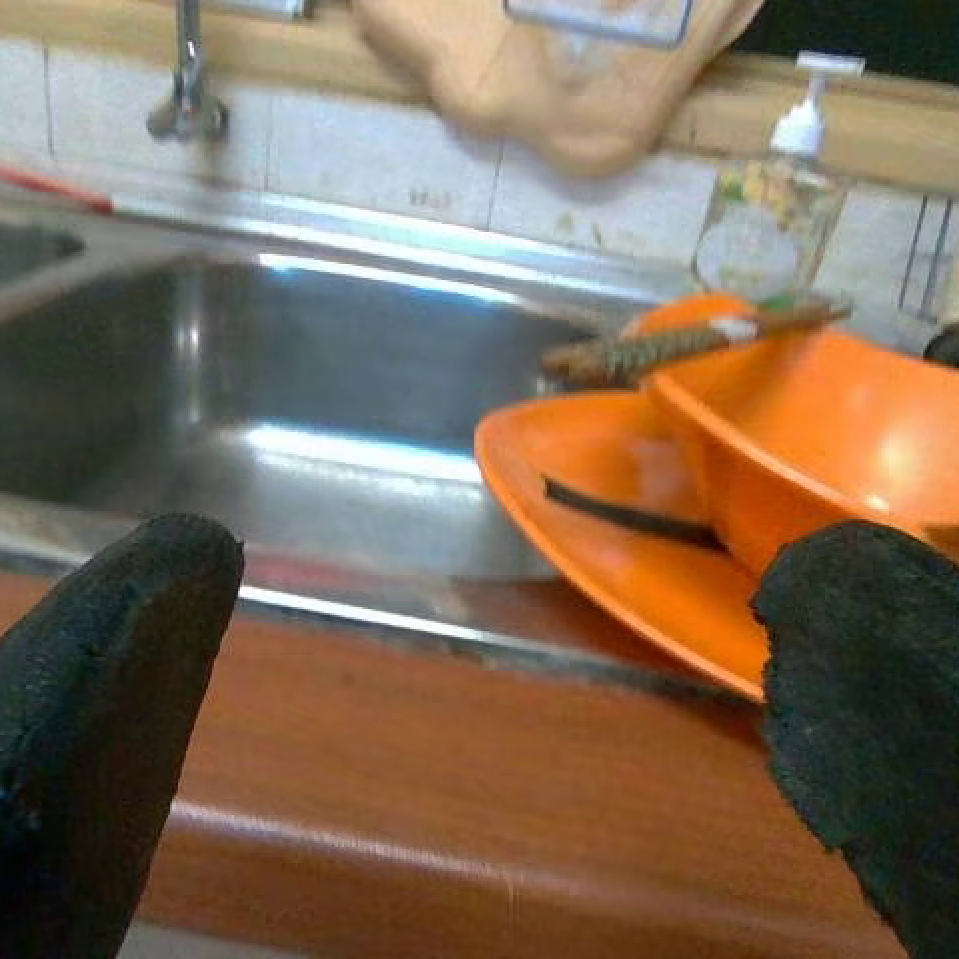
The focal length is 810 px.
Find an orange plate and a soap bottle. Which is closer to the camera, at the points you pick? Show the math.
Orange plate: pixel (604, 444), depth ≈ 31.3 cm
Soap bottle: pixel (776, 200), depth ≈ 48.9 cm
Depths: 31.3 < 48.9
Answer: orange plate
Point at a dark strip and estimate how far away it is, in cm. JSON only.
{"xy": [656, 524], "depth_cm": 27.5}
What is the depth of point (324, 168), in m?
0.640
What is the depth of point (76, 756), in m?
0.062
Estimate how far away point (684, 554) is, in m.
0.262
